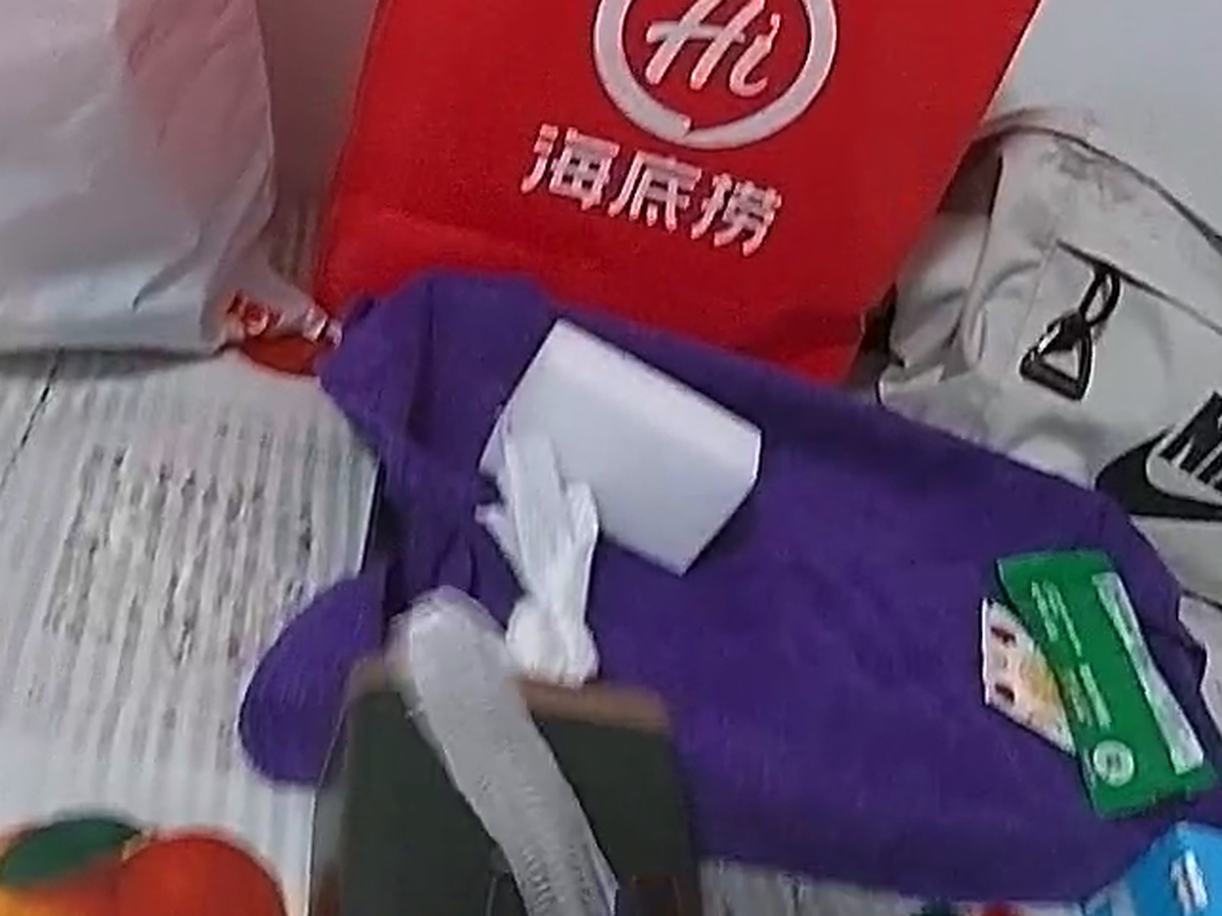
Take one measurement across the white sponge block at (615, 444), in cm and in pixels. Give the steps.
True size ~ 8.2 cm
Endpoints: (514, 390), (735, 508)
Apparent size = sqrt((735 - 514)**2 + (508 - 390)**2) = 251 px
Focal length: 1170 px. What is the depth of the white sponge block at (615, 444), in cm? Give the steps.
Depth = focal length * true size / apparent size = 1170 * 8.2 / 251 = 38.2 cm
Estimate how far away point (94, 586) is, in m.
0.318
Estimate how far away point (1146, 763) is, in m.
0.411
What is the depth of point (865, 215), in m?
0.425
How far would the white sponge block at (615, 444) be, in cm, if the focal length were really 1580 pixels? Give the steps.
Depth = focal length * true size / apparent size = 1580 * 8.2 / 251 = 51.6 cm
